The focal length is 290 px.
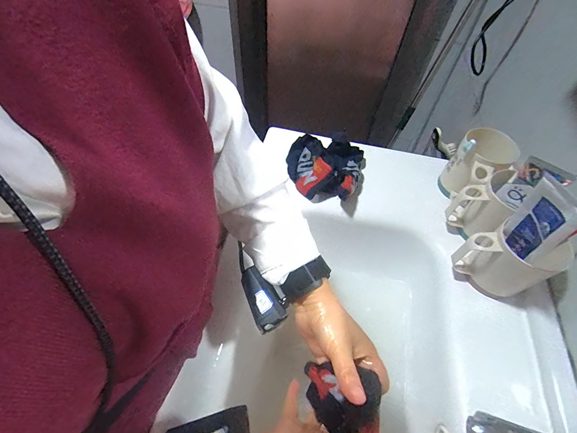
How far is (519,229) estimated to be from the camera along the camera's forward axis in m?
0.341

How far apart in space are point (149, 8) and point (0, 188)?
0.139 m

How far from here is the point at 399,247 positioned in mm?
492

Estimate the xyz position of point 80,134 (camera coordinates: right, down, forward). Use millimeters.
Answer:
(-110, -43, 154)

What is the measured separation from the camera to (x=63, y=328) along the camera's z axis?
0.485 ft

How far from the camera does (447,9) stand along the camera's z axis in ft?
2.542

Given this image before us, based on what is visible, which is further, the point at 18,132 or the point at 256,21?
the point at 256,21

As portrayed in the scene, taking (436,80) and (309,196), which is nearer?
(309,196)

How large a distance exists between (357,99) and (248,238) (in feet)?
3.484

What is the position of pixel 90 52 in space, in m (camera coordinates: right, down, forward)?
(-0.112, -0.093, 0.164)

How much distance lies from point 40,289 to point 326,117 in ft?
4.363

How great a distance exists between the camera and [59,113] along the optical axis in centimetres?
14.8

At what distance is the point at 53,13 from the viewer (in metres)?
0.149

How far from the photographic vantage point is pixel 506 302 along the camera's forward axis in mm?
418

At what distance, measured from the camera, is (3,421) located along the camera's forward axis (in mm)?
129

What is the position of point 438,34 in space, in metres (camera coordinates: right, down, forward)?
(0.433, -0.528, 0.843)

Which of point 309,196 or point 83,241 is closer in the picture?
point 83,241

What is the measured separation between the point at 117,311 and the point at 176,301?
0.036 m

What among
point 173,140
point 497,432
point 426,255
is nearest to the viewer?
point 173,140

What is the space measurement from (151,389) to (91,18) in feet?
1.039

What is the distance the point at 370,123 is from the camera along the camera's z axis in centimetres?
122.7

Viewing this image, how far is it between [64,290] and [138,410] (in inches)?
8.29

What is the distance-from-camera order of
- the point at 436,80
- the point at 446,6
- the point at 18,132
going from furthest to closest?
the point at 436,80, the point at 446,6, the point at 18,132
